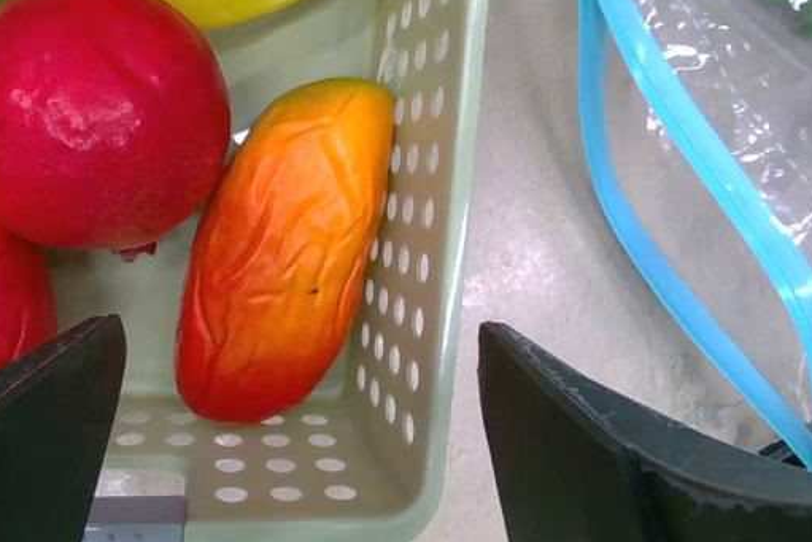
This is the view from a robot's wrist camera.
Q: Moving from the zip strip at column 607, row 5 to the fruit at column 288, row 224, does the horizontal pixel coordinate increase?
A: no
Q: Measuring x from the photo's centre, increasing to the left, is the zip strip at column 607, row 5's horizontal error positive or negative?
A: negative
